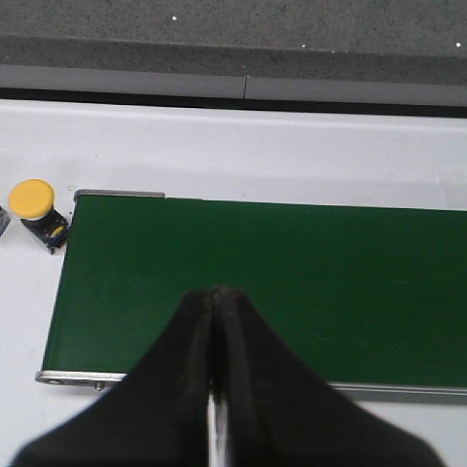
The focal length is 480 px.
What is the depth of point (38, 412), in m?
0.392
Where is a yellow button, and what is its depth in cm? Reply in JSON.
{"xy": [30, 198], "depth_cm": 40.5}
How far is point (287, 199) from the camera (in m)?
0.498
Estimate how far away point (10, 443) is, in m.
0.380
